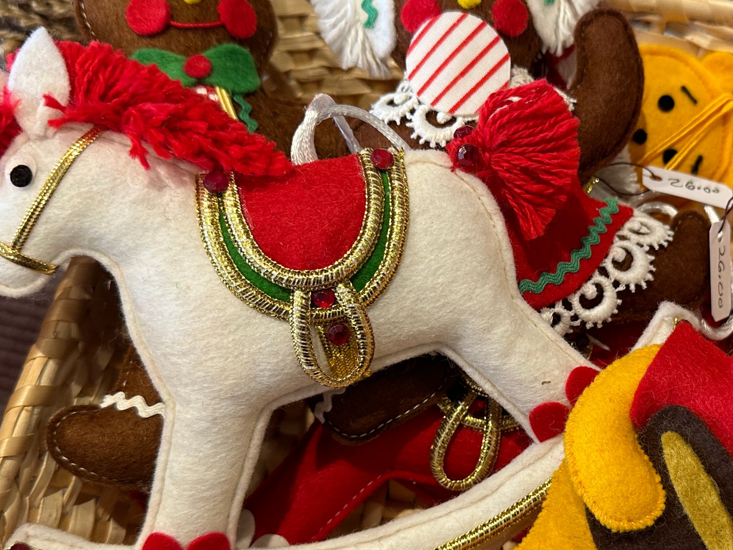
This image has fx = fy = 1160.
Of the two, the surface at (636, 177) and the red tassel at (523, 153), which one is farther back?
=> surface at (636, 177)
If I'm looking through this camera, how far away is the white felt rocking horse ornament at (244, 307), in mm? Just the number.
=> 230
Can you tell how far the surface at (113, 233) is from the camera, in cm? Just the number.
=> 23.1
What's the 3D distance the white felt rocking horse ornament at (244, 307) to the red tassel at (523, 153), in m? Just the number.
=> 0.064
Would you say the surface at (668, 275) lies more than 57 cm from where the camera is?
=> no
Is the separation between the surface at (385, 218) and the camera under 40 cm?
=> yes
